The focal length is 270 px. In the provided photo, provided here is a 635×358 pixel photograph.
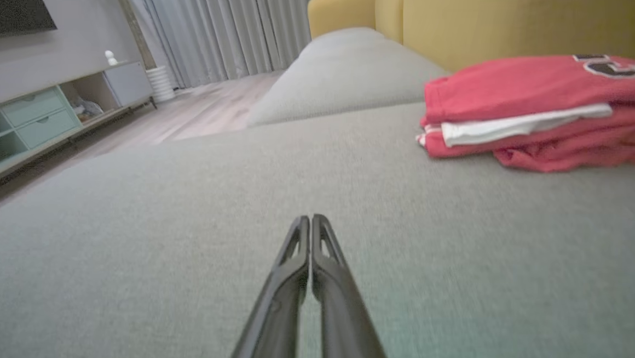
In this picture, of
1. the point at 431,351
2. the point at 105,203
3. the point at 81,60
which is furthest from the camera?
the point at 81,60

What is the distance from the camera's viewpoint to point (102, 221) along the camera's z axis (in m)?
0.280

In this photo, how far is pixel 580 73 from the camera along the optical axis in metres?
0.243

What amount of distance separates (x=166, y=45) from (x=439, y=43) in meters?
3.872

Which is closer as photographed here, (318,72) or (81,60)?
(318,72)

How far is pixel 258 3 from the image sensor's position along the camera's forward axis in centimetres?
336.5

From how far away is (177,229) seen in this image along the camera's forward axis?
0.243 metres

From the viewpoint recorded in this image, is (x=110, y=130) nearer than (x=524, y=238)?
No

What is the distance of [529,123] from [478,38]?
524 millimetres

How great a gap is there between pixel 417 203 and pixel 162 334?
20.8 centimetres

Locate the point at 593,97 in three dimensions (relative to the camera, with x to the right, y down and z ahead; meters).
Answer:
(0.219, -0.065, 0.218)

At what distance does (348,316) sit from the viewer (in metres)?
0.059

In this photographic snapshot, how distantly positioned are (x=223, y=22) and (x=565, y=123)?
4019 millimetres

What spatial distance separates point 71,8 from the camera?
2.367 m

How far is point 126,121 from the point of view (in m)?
2.643

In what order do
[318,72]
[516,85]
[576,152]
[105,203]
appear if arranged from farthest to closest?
[318,72] > [105,203] > [516,85] > [576,152]

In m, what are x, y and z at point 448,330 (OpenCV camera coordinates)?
(0.071, 0.083, 0.141)

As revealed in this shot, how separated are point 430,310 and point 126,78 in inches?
125.14

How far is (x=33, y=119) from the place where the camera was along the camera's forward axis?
1679mm

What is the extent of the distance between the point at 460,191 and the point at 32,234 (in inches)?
18.23

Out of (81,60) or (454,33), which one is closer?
(454,33)

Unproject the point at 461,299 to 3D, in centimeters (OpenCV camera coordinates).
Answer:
(8.4, 7.0, 15.3)

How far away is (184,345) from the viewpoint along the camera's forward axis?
0.157 m
